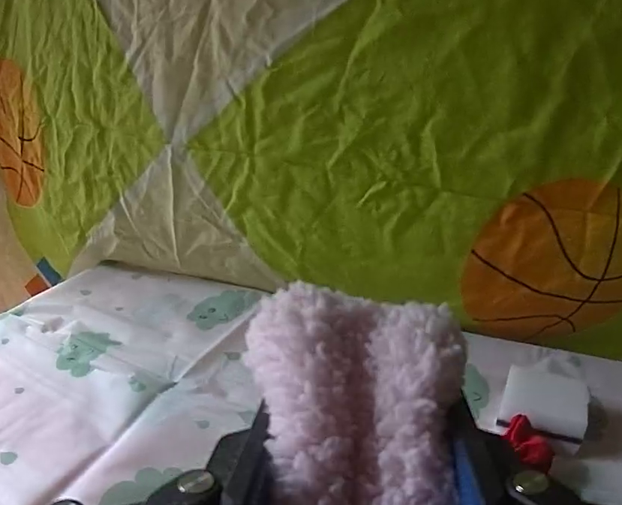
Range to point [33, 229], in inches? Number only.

19.0

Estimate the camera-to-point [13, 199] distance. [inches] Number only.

18.6

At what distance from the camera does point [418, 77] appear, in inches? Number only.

11.3

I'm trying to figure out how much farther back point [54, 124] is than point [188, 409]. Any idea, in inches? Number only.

5.4

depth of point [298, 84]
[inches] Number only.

12.4

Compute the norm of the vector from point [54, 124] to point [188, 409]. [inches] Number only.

12.7

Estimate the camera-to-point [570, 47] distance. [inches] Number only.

9.6

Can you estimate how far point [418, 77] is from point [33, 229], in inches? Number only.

18.1

